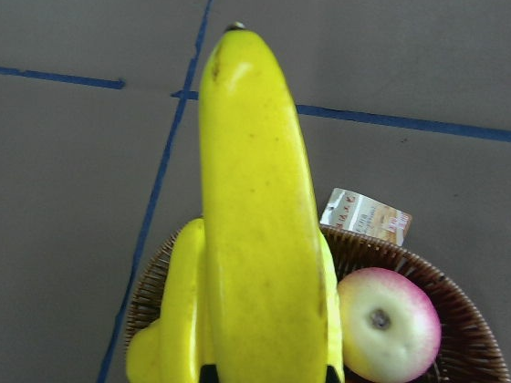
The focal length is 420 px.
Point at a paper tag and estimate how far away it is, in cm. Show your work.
Pixel: (350, 212)
Opposite edges: (327, 205), (408, 226)
Apparent size = sqrt((408 - 327)^2 + (226 - 205)^2) = 84 px
Actual size ≈ 7.3 cm
Depth = focal length * actual size / apparent size = 420 * 7.3 / 84 = 36.5 cm
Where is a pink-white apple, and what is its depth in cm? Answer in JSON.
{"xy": [391, 326], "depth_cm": 29.2}
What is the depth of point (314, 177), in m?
0.418
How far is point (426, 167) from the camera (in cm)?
38.5
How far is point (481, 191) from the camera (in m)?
0.365
